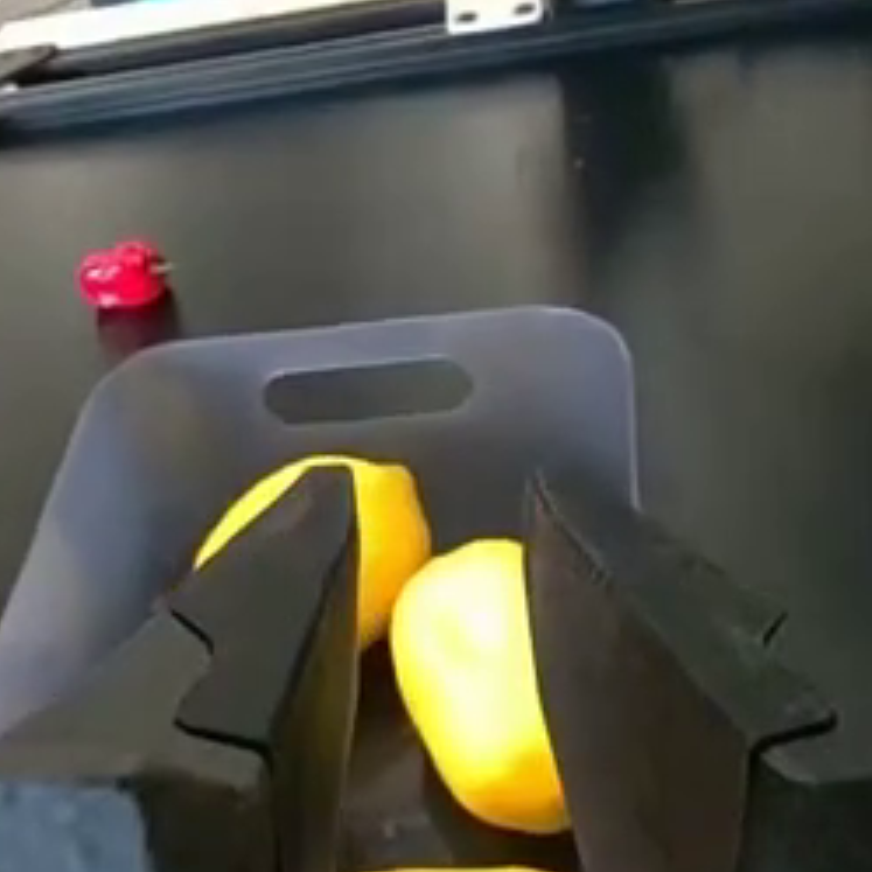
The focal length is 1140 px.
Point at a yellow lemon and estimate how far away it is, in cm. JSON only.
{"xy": [460, 639], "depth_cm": 24.9}
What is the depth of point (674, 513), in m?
0.332
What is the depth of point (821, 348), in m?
0.377
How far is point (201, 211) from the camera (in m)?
0.527
